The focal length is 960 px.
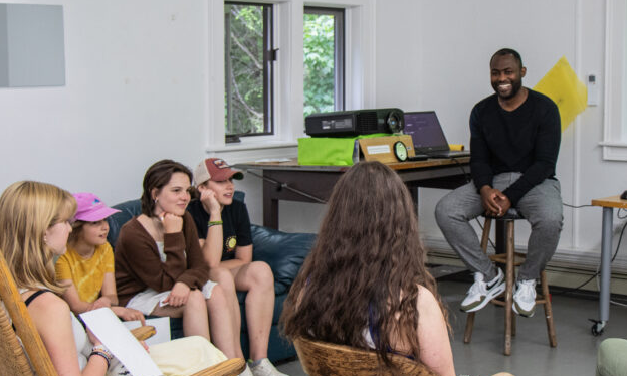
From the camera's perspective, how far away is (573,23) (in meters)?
6.03

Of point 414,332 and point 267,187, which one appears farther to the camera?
point 267,187

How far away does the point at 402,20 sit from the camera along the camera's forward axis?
6.60 m

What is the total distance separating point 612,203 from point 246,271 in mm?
1964

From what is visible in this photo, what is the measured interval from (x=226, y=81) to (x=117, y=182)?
1.08 meters

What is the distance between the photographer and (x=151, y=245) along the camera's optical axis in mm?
4155

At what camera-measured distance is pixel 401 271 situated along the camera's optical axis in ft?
7.37

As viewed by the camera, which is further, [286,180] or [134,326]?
[286,180]

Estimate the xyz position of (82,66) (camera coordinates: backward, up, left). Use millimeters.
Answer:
(-4902, 613, 1164)

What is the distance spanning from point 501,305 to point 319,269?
288 cm

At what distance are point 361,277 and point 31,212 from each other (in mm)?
987

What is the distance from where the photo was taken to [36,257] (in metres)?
2.62

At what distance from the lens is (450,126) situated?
664 cm

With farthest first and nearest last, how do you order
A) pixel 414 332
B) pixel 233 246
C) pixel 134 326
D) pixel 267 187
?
pixel 267 187, pixel 233 246, pixel 134 326, pixel 414 332

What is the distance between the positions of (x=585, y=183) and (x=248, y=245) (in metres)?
2.50

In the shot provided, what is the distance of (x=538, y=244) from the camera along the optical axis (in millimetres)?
4949

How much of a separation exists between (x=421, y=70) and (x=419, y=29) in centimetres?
29

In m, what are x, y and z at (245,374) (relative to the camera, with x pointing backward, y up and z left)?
(-4.22, -0.80, 0.29)

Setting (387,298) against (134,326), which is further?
(134,326)

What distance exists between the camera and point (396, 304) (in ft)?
7.23

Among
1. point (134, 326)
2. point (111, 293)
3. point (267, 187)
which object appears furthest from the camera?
point (267, 187)

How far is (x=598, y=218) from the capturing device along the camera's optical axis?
19.8 feet

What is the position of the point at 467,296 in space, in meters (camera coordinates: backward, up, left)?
(-4.95, -0.56, -0.80)
